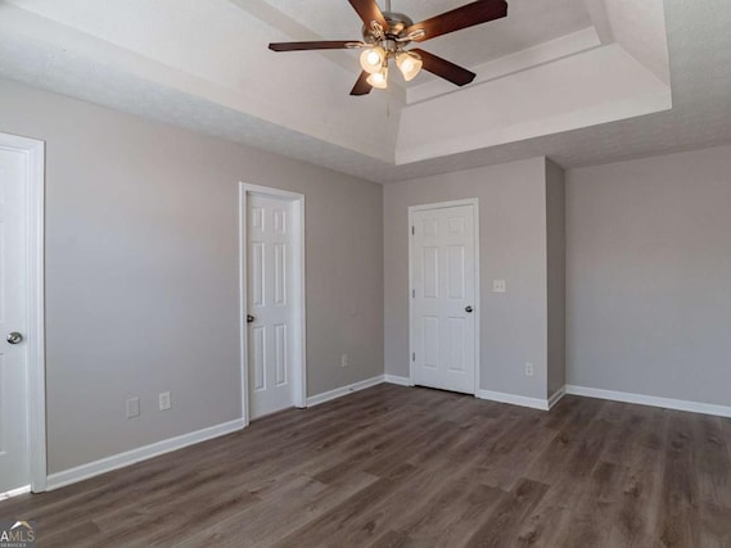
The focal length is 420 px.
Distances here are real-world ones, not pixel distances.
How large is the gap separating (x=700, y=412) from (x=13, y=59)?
5.83m

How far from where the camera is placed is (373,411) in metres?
4.10

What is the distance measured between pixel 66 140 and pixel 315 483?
8.92 feet

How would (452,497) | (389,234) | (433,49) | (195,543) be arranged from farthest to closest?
(389,234) > (433,49) > (452,497) > (195,543)

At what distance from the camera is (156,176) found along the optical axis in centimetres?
313

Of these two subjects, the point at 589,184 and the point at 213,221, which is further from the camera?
the point at 589,184

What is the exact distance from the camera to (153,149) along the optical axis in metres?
3.11

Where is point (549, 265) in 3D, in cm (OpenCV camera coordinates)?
(182, -9, 417)

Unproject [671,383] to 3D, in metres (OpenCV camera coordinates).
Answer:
(2.97, 1.06, 4.09)

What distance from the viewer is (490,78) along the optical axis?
3.46 metres

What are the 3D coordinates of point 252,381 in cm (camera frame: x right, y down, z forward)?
(-105, 100, 388)

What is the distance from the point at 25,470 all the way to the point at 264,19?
319 centimetres

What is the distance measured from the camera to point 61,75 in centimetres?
243

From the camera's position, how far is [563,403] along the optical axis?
4.28 m

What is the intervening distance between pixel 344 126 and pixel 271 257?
4.58 feet

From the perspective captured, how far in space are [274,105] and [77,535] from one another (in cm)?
290

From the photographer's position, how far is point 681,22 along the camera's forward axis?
6.43ft

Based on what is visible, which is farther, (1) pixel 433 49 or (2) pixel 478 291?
(2) pixel 478 291

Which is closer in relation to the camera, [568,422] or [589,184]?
[568,422]

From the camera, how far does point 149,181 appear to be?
10.1 feet

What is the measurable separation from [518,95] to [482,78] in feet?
1.07

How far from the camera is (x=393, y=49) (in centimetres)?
215

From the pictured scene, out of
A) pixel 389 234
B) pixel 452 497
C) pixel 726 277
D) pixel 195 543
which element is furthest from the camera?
pixel 389 234
